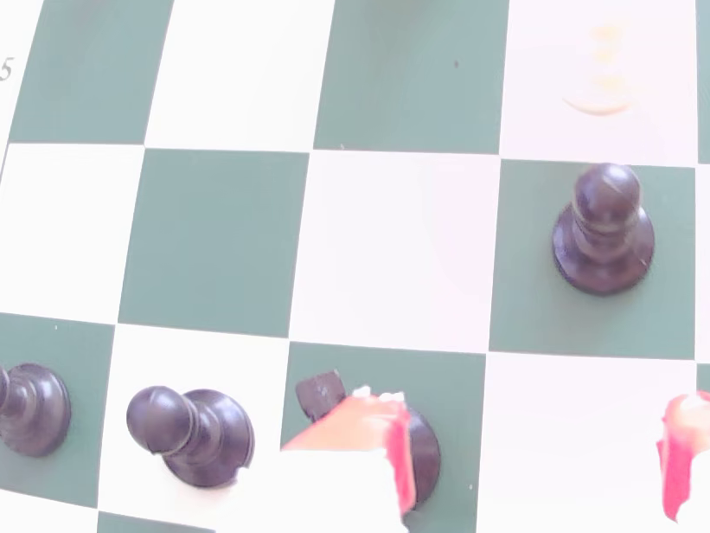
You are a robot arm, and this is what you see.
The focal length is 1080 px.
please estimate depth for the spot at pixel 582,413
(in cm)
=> about 18 centimetres
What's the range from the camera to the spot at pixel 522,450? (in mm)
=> about 179 millimetres
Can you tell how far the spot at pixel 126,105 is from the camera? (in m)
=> about 0.21 metres
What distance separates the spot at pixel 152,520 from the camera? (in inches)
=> about 7 inches
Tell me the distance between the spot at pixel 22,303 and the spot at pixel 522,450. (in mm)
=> about 103 millimetres
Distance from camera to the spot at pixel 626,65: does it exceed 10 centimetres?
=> yes
